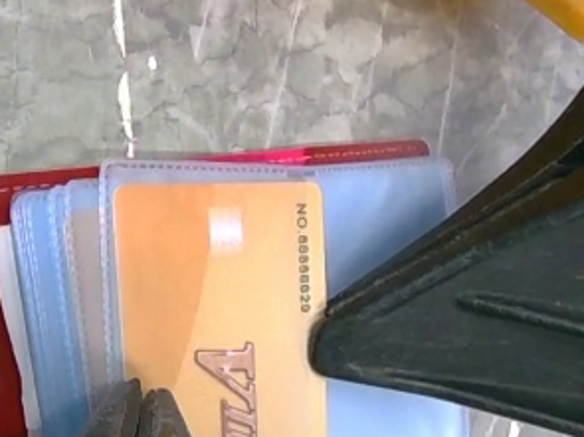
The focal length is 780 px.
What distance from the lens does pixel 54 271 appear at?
0.138 m

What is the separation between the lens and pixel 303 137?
211 mm

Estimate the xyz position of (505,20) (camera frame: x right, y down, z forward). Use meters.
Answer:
(0.076, -0.070, 0.304)

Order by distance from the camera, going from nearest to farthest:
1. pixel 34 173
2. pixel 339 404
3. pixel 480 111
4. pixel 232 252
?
pixel 34 173 → pixel 232 252 → pixel 339 404 → pixel 480 111

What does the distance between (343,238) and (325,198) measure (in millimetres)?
11

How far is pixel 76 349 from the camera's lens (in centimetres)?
14.0

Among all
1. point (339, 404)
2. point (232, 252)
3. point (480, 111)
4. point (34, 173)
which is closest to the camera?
point (34, 173)

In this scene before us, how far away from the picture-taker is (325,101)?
0.219m

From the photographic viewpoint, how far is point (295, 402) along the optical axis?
17.6 centimetres

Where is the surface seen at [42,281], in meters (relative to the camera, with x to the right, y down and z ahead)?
(-0.045, 0.011, 0.137)

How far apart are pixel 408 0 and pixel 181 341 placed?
0.146 metres

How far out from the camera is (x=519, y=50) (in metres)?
0.312

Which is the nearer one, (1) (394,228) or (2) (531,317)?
(2) (531,317)

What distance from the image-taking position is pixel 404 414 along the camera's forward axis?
207mm

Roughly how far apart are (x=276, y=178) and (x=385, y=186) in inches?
1.64

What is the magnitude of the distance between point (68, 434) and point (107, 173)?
51 mm

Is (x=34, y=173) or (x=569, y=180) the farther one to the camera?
(x=569, y=180)

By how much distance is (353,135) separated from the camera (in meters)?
0.228

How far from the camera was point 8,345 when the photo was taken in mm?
135

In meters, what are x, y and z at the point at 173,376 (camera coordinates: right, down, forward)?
(-0.024, 0.032, 0.154)

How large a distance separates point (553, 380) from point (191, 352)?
8.5 centimetres

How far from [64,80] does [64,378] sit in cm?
6.0
